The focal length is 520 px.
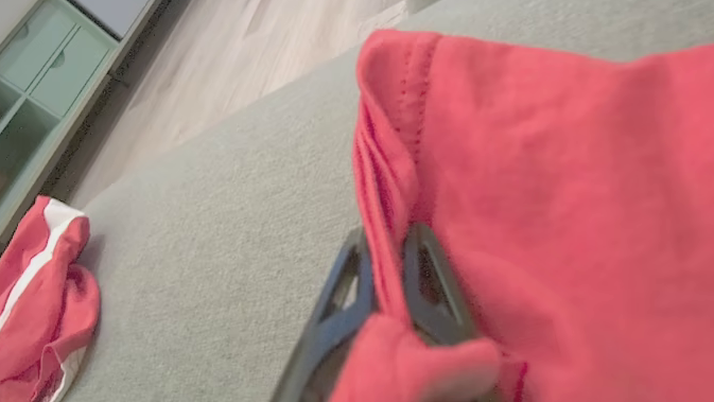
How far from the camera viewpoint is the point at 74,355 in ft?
1.038

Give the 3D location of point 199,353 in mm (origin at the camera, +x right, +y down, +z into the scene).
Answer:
(-72, 71, 245)

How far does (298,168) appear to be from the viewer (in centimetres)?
28.7

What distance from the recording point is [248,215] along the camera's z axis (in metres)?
0.289

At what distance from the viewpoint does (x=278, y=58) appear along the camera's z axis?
1.473 m

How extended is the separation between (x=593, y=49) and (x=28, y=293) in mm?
375

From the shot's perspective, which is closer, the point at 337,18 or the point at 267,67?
the point at 337,18

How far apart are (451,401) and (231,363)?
180 millimetres

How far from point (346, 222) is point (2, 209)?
2048mm

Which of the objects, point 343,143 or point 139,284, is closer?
point 343,143

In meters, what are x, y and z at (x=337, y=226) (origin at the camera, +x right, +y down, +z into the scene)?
(-0.008, 0.011, 0.229)

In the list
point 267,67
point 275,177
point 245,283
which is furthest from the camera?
point 267,67

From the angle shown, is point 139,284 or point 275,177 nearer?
point 275,177

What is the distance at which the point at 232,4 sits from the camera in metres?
2.118

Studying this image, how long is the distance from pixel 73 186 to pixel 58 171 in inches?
14.38

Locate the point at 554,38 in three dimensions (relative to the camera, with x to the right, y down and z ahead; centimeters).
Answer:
(8.1, -6.7, 21.1)

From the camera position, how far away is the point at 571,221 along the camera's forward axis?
0.381 ft

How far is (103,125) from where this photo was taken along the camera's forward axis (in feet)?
7.657

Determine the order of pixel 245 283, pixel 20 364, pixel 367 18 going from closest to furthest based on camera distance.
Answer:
pixel 245 283, pixel 20 364, pixel 367 18

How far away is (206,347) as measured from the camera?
0.246 m

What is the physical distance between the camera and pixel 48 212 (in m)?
0.442

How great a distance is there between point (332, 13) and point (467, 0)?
3.927ft

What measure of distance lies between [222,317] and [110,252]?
0.655 feet
